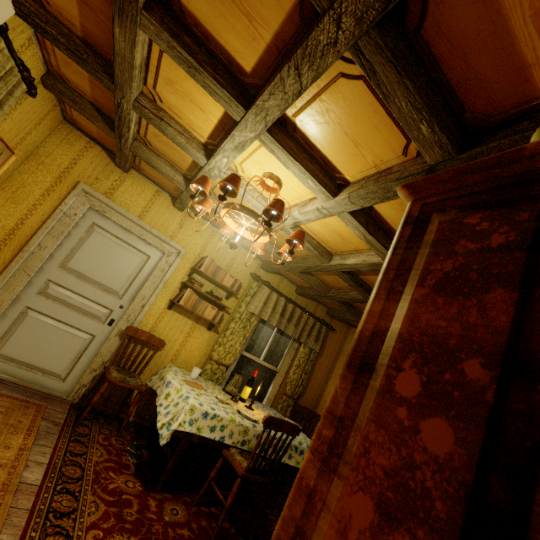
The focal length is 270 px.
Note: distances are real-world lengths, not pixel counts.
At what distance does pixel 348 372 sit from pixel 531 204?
1.60 ft

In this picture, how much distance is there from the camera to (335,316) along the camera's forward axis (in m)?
5.15

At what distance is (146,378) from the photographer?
12.3ft

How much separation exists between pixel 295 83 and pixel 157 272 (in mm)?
3168

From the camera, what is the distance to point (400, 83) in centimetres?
113

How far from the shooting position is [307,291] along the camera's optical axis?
4.67 m

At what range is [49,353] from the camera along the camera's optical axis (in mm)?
3268

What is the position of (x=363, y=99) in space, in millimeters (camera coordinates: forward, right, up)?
(1381, 477, 874)

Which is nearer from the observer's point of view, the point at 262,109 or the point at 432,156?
the point at 432,156

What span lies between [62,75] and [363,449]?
11.9 ft

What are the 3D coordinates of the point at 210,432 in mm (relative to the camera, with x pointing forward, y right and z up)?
(2703, -596, -1626)

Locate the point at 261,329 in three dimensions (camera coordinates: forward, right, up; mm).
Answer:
(4684, -154, -1032)

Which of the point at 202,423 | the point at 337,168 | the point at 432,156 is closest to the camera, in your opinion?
the point at 432,156

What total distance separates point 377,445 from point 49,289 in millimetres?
4003

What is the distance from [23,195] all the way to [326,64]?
12.0 feet

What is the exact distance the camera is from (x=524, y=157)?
1.83 feet

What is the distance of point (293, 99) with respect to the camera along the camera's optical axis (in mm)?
1432

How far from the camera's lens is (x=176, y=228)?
3963mm

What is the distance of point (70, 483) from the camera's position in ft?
7.06

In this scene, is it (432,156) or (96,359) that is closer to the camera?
(432,156)

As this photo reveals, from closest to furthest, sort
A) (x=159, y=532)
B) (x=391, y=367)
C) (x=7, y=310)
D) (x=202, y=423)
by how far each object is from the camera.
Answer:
(x=391, y=367) < (x=159, y=532) < (x=202, y=423) < (x=7, y=310)

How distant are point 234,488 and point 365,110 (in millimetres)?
3132

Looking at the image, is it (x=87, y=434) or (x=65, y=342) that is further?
(x=65, y=342)
